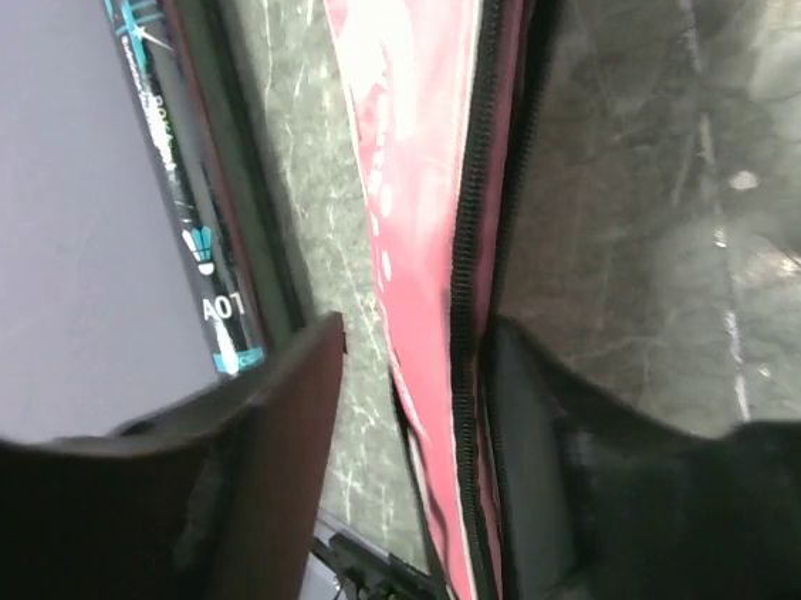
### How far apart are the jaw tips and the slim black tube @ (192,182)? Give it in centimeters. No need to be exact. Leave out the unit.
24

